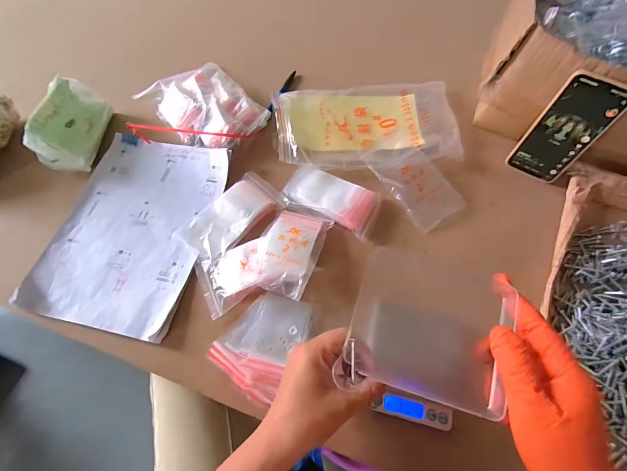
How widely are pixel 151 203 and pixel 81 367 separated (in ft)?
3.255

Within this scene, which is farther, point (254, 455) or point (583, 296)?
point (583, 296)

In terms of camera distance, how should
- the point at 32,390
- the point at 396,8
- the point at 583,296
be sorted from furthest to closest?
the point at 32,390 → the point at 396,8 → the point at 583,296

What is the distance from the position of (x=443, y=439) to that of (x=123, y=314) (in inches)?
16.14

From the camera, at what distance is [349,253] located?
44.7 centimetres

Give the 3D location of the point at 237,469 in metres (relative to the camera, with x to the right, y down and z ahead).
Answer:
(-0.062, 0.192, 0.260)

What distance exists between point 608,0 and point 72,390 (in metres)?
1.660

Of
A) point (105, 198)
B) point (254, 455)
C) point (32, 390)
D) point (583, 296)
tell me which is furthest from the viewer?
point (32, 390)

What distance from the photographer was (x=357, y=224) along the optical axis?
0.449m

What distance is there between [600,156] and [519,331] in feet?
1.300

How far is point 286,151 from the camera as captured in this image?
48.3 centimetres

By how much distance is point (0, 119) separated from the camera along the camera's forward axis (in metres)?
0.509

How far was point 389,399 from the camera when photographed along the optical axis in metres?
0.360

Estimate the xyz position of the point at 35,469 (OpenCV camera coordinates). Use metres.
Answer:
(-0.891, 0.747, 1.018)

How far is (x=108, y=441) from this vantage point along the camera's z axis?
1140 mm

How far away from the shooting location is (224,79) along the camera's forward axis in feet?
1.837

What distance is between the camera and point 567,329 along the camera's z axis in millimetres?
396

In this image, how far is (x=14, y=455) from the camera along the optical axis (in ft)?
3.265

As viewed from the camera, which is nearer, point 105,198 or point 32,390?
point 105,198

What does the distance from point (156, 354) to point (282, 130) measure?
35.9 cm

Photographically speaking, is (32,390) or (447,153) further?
(32,390)

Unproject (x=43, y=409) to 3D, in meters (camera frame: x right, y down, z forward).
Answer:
(-0.893, 0.574, 1.052)

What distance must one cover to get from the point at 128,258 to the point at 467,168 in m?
0.540
